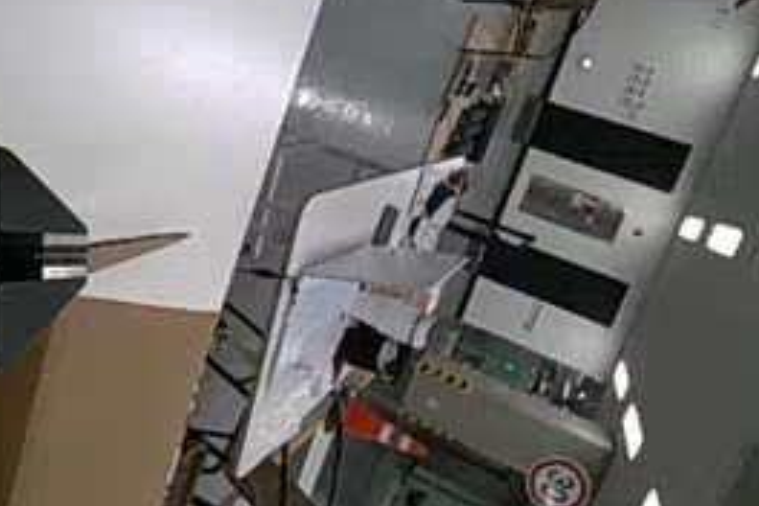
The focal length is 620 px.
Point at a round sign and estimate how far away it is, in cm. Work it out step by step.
Location: (559, 481)
Endpoints: (527, 485), (590, 485)
Size in pixels = 590 - 527 = 63 px
Physical size ≈ 45.3 cm
Depth = focal length * physical size / size in pixels = 620 * 45.3 / 63 = 445.8 cm
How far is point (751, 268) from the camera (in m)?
5.472
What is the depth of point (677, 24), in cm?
894.1
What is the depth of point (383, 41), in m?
3.034
